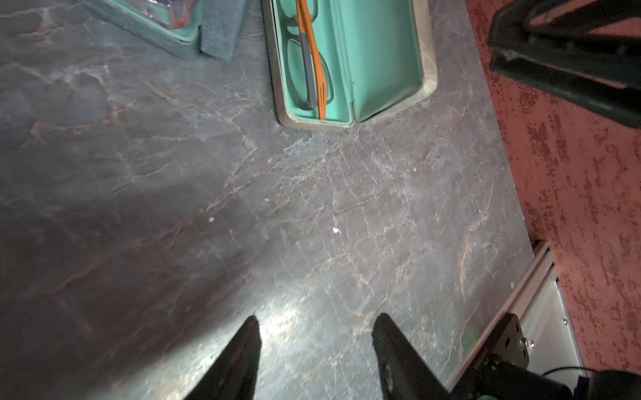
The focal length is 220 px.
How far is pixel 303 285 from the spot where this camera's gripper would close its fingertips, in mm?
76

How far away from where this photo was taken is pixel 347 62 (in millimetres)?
191

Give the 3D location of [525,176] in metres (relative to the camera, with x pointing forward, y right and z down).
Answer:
(0.437, 0.404, -0.040)

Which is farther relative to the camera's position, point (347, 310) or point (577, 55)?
point (347, 310)

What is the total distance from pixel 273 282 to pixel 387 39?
0.603 feet

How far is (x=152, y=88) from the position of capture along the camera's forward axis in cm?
13.6

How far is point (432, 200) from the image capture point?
26.6 centimetres

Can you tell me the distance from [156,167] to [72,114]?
0.043 metres

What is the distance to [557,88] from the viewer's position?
121mm

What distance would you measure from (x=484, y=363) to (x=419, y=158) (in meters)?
0.234

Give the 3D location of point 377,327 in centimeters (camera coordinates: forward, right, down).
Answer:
(9.3, 2.5, 5.0)

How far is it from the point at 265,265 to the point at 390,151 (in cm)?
16.7

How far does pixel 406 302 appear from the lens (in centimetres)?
22.3

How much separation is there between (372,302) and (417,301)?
62 millimetres

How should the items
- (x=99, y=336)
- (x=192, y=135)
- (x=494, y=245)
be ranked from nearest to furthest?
(x=99, y=336), (x=192, y=135), (x=494, y=245)

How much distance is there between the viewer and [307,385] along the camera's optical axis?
0.162 m

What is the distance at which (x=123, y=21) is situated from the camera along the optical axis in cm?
12.7

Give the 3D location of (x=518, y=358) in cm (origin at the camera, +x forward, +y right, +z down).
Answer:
(30.0, 26.8, 20.1)

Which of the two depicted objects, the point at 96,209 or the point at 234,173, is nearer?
the point at 96,209

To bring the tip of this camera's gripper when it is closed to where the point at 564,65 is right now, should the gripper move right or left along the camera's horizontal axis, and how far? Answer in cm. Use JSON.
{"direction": "right", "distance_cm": 10.4}

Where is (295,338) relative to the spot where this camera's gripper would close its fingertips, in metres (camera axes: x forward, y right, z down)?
(0.066, -0.016, 0.044)

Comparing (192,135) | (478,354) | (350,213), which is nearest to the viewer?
(192,135)

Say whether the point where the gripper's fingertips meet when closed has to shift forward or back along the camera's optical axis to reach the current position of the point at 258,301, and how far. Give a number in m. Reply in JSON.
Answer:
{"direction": "forward", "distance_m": 0.056}

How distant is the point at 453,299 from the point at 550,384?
99 millimetres

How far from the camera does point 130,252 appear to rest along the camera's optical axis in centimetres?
12.1

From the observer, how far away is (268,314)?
0.505 feet

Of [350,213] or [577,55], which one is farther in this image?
[350,213]
